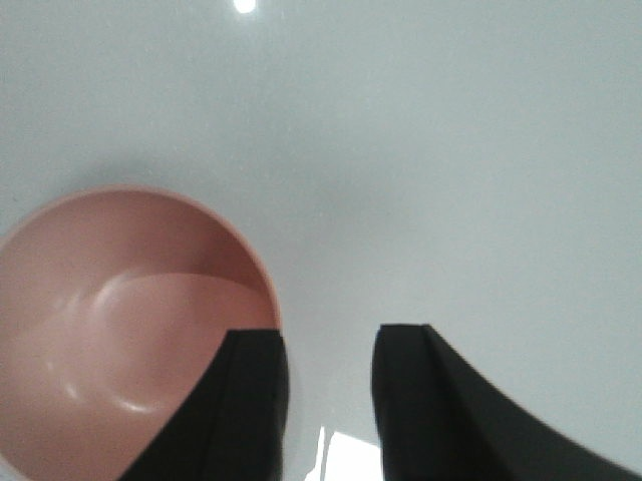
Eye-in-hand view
depth of the spot at pixel (215, 275)
Use inches.
=> 10.1 in.
Let me know the depth of the spot at pixel (626, 217). Use inches.
=> 11.2 in.
What's the distance from my viewpoint to the spot at pixel (433, 16), in inches?
=> 11.5 in.
How far apart are the spot at pixel (600, 385) and the spot at pixel (626, 217) in real space, point to point, in inches?
=> 3.8 in.
Please tell me the depth of the spot at pixel (600, 385) as seen from the camera. Use inches.
=> 10.8 in.
What depth would a depth sensor at the camera report for the spot at pixel (628, 220), in inches?
=> 11.2 in.
Depth to the spot at pixel (128, 155), please. Use inches.
=> 10.8 in.
